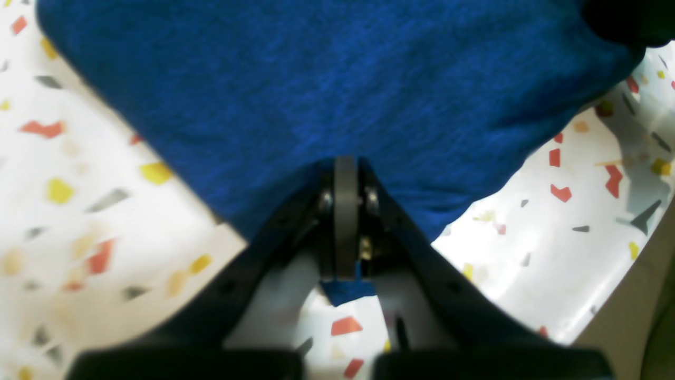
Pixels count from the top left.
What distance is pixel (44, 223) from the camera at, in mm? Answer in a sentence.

Pixel (44, 223) has a depth from the camera of 113 mm.

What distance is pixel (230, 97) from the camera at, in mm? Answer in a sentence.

Pixel (230, 97) has a depth from the camera of 126 mm.

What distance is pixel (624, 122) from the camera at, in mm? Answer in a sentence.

Pixel (624, 122) has a depth from the camera of 163 mm.

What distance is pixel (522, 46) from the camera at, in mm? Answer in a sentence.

Pixel (522, 46) has a depth from the camera of 146 mm.

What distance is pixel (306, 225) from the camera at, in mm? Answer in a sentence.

Pixel (306, 225) has a depth from the camera of 86 mm.

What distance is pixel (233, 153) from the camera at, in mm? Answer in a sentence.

Pixel (233, 153) has a depth from the camera of 125 mm.

